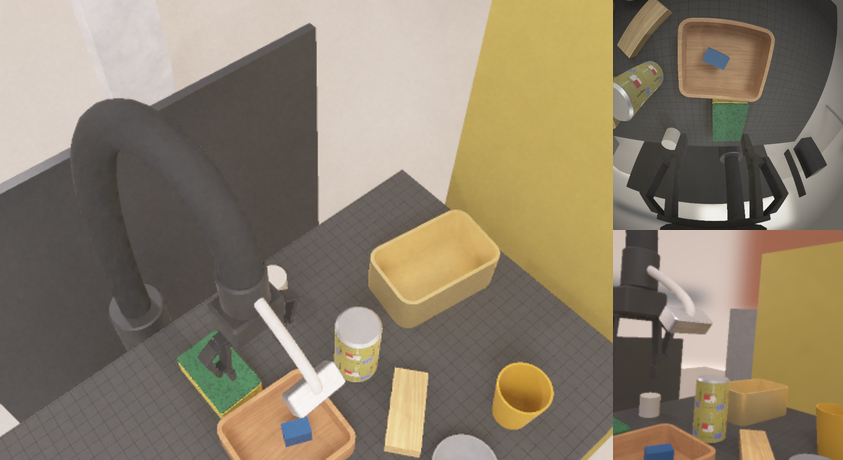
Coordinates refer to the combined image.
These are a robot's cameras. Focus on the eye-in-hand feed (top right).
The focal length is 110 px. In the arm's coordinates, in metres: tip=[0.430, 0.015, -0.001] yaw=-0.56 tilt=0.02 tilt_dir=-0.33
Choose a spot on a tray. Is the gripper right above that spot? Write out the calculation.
Tray: pixel (731, 43)
Going straight down, the gripper lands at: (713, 104)
Offset right in the image ≈ 0.033 m
Offset up in the image ≈ 0.114 m
Image right, in the arm's axes = (cos(yaw), sin(yaw)) = (cos(-0.56), sin(-0.56)) = (0.847, -0.531)
Image up, in the arm's axes = (-sin(yaw), cos(yaw)) = (0.531, 0.847)
Move = offset right × image right + offset up × image up = 0.033 × (0.847, -0.531) + 0.114 × (0.531, 0.847) = (0.088, 0.079) m
Target = tip + move = (0.430, 0.015) + (0.088, 0.079) = (0.518, 0.094) m
Length of the move = √(0.088² + 0.079²) = 0.118 m
Lined up (within 0.02 m)? 0.118 ≥ 0.02, so no
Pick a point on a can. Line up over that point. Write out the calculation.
Can: pixel (632, 90)
Going straight down, the gripper lands at: (713, 104)
Offset right in the image ≈ -0.107 m
Offset up in the image ≈ 0.071 m
Image right, in the arm's axes = (cos(yaw), sin(yaw)) = (cos(-0.56), sin(-0.56)) = (0.847, -0.531)
Image up, in the arm's axes = (-sin(yaw), cos(yaw)) = (0.531, 0.847)
Move = offset right × image right + offset up × image up = -0.107 × (0.847, -0.531) + 0.071 × (0.531, 0.847) = (-0.053, 0.117) m
Target = tip + move = (0.430, 0.015) + (-0.053, 0.117) = (0.377, 0.132) m
Length of the move = √((-0.053)² + 0.117²) = 0.128 m
Lined up already (within 0.02 m)? 0.128 ≥ 0.02, so no
